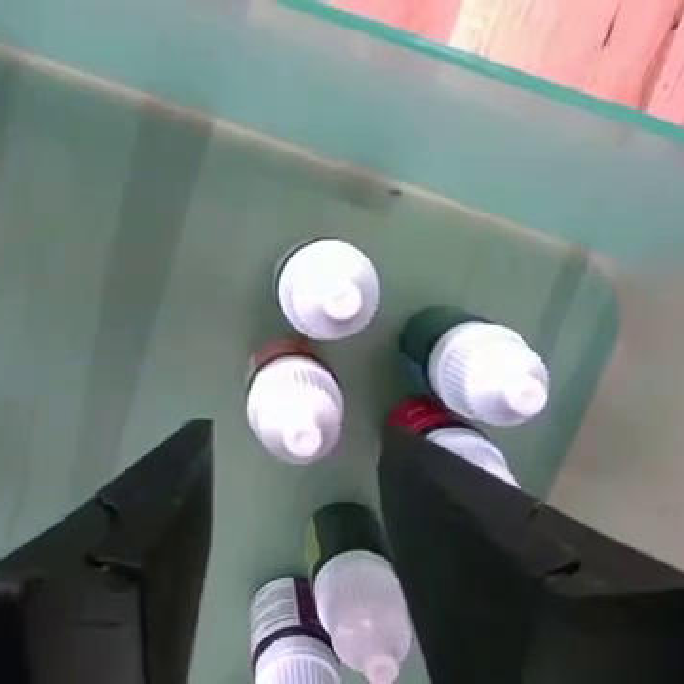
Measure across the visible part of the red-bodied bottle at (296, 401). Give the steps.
Physical size ~ 1.6 cm
Endpoints: (247, 401), (342, 401)
Apparent size = 342 - 247 = 95 px
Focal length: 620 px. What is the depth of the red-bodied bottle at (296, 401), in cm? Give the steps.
Depth = focal length * physical size / apparent size = 620 * 1.6 / 95 = 10.4 cm
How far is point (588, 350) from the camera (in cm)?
14.4
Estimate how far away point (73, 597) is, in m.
0.04
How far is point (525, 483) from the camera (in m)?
0.15
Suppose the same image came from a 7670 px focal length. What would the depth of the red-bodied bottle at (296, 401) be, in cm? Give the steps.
Depth = focal length * physical size / apparent size = 7670 * 1.6 / 95 = 129.2 cm
